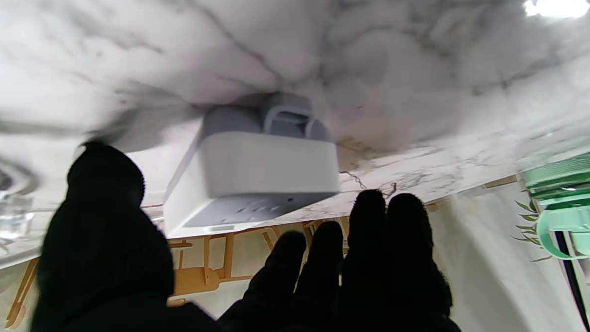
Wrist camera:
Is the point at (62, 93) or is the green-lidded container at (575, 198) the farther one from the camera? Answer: The green-lidded container at (575, 198).
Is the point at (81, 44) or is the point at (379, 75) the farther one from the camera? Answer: The point at (379, 75).
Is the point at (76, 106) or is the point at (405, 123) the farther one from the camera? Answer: The point at (405, 123).
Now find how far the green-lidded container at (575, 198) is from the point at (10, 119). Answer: Approx. 40.3cm.
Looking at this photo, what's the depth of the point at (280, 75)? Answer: Approx. 7.5cm.
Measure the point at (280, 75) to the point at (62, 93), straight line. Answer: Approx. 5.6cm.
